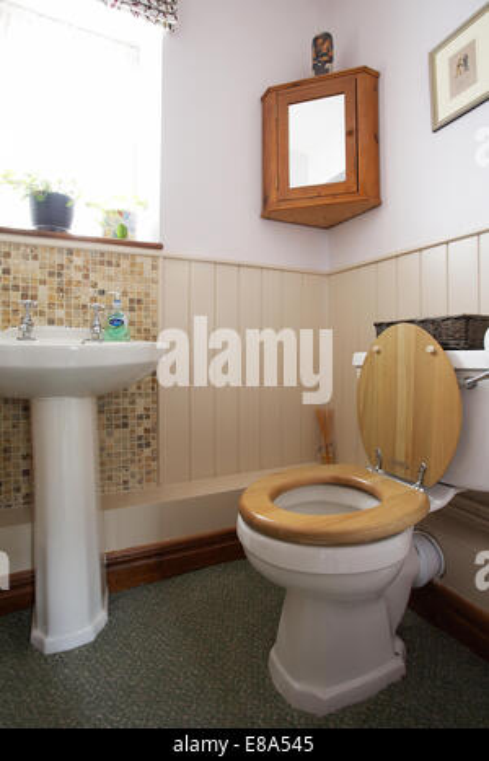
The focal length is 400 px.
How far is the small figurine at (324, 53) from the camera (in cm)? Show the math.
Endpoints: (323, 32), (322, 74)
Real span ≈ 18.0 cm
Apparent span = √((323 − 322)² + (74 − 32)²) = 42 px
Distance from the camera = focal length × real span / apparent span = 400 × 18.0 / 42 = 171.4 cm
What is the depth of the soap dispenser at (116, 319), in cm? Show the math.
Endpoints: (116, 292), (116, 341)
Real span ≈ 17.5 cm
Apparent span = 341 − 292 = 49 px
Distance from the camera = focal length × real span / apparent span = 400 × 17.5 / 49 = 142.9 cm
